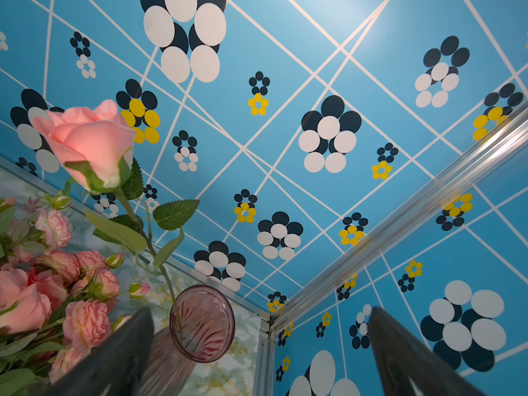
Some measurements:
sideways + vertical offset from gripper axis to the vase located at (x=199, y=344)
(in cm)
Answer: left 7.4 cm, down 20.9 cm
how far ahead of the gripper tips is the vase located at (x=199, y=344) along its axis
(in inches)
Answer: 4.5 in
